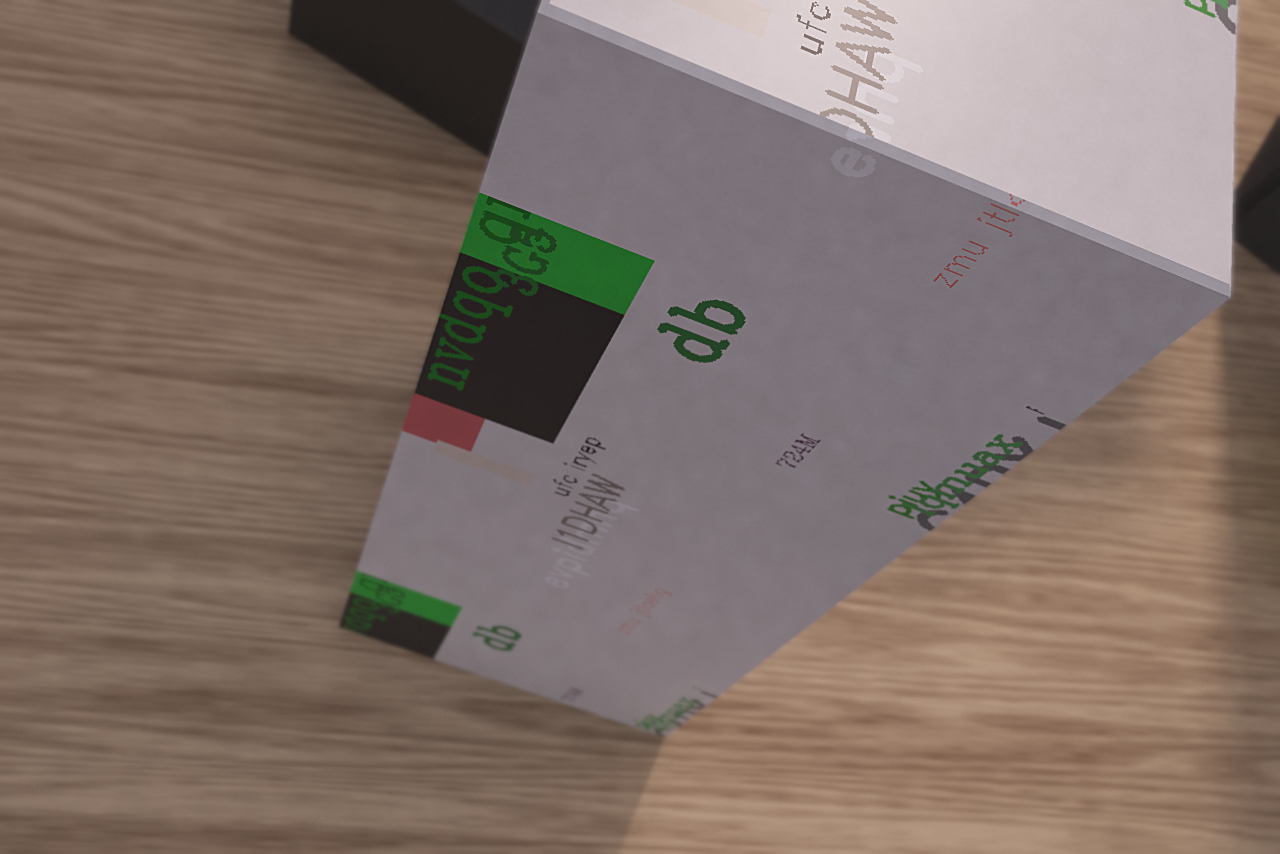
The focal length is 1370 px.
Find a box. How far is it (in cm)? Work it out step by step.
Position in the image: (781, 316)
Endpoints: (472, 214), (1084, 411)
Size in the image = sqrt((1084 - 472)**2 + (411 - 214)**2) = 643 px
Real size ~ 7.4 cm
Distance = focal length * real size / size in the image = 1370 * 7.4 / 643 = 15.8 cm
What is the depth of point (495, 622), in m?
0.26
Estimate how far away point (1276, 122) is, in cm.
44.5
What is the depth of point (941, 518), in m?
0.19
